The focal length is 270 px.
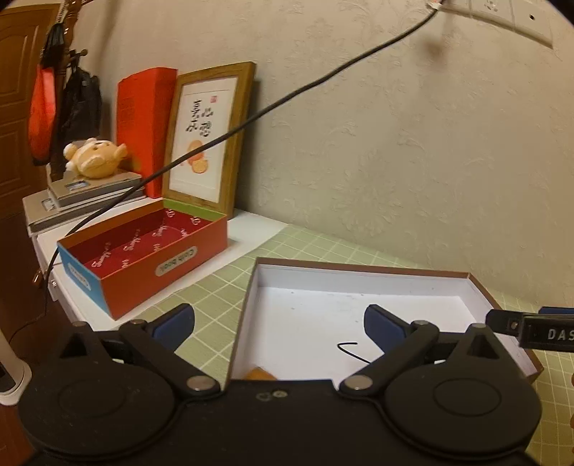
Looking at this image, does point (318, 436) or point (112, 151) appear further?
point (112, 151)

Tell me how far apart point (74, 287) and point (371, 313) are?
1.263 ft

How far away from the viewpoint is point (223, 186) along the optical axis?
0.539 m

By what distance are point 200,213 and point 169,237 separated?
78 mm

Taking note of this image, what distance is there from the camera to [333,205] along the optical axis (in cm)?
51.3

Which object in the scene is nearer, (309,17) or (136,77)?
(309,17)

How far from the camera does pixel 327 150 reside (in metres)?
0.479

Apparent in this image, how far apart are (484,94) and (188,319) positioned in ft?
1.645

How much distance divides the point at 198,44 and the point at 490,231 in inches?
30.94

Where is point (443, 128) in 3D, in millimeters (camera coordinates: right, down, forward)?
(269, -193, 353)

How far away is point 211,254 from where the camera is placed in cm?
40.9

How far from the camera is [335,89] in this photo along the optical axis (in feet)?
1.396

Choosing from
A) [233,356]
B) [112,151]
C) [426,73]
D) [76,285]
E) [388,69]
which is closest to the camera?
[233,356]

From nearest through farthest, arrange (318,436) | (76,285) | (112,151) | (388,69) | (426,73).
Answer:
(318,436)
(76,285)
(426,73)
(388,69)
(112,151)

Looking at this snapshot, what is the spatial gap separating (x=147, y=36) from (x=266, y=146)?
0.651 meters

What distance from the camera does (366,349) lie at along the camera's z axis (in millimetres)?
259

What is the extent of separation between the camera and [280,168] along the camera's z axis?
546 millimetres

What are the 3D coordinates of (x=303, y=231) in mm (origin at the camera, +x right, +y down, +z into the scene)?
(42, -25, 511)

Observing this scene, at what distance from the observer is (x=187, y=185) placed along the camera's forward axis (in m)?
0.604

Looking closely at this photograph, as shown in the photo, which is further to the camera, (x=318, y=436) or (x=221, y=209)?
(x=221, y=209)

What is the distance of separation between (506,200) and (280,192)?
45.2 cm

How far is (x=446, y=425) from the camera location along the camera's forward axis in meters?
0.039

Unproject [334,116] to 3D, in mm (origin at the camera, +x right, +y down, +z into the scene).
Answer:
(99, -236, 448)
